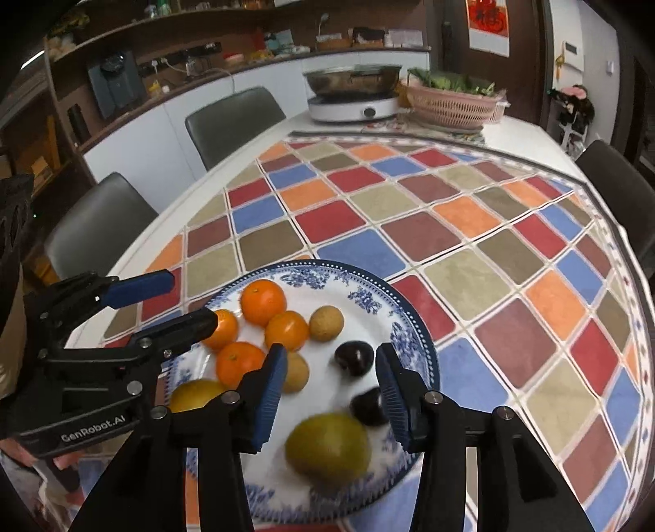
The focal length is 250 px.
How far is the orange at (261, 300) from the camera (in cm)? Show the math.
Real size ~ 3.9 cm
Edges: (243, 316), (279, 286)
Size in pixels = sqrt((279 - 243)**2 + (316 - 286)**2) = 47 px
Distance from the camera = focal length * real size / size in pixels = 250 * 3.9 / 47 = 20.7 cm
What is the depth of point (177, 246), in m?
0.315
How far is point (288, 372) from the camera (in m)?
0.159
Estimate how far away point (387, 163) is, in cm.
37.2
